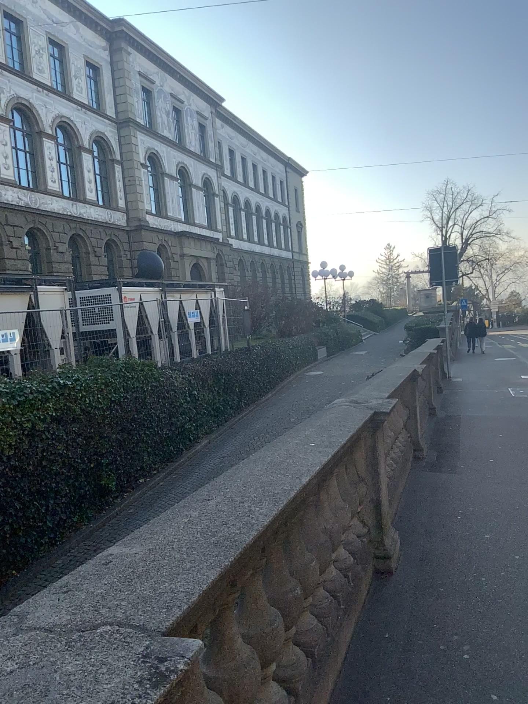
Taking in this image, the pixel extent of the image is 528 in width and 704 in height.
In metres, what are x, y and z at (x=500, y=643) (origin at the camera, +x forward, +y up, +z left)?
(2.85, -1.46, -1.16)

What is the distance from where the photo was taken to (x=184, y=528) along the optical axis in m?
1.50

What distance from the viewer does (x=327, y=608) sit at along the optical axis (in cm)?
269

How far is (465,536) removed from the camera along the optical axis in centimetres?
422

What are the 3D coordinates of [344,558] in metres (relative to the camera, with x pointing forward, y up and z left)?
(3.06, -1.12, -0.42)

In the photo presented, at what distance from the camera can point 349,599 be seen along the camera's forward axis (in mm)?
3039

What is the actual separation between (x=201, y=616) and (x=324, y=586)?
1.68 m

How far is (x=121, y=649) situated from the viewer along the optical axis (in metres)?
0.96

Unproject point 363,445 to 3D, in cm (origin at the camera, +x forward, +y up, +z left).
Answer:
(376, -65, -64)

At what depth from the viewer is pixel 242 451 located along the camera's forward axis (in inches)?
100

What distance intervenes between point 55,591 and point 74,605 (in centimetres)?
10

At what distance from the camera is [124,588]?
1.17 meters

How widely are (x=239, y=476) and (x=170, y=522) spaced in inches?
20.6

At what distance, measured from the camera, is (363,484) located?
380cm

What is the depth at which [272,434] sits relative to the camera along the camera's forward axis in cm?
295
